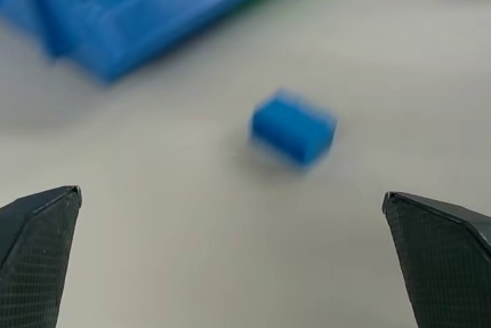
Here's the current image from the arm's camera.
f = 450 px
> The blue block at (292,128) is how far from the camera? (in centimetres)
approximately 18.9 centimetres
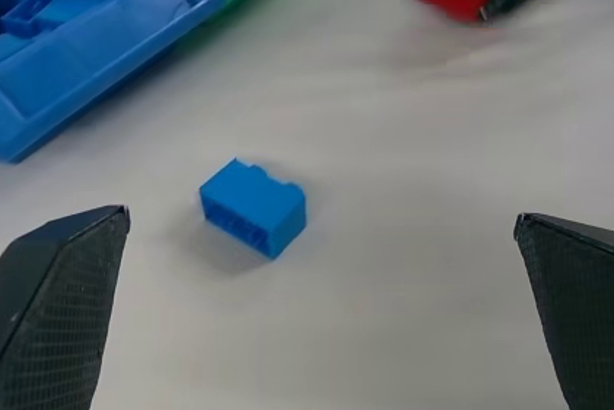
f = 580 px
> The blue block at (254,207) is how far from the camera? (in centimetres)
approximately 19.0 centimetres
